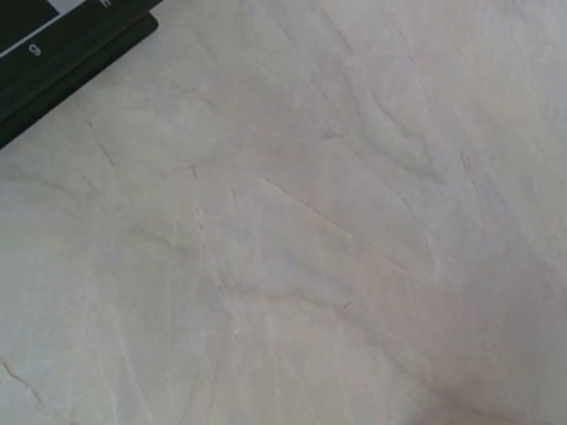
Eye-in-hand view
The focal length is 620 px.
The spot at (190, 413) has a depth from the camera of two hundred seventy-six millimetres.
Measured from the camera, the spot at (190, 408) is two hundred seventy-six millimetres away.
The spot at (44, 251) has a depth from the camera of two hundred sixty-four millimetres.
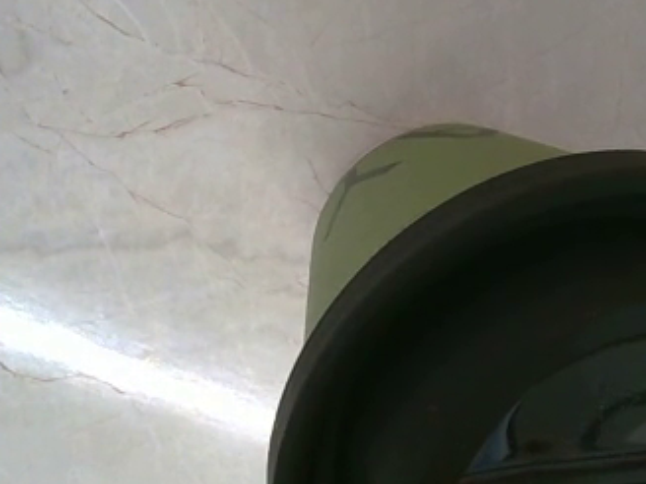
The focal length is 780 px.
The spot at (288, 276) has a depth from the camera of two hundred one millimetres.
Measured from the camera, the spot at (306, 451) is ninety-one millimetres away.
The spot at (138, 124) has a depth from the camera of one hundred eighty-five millimetres.
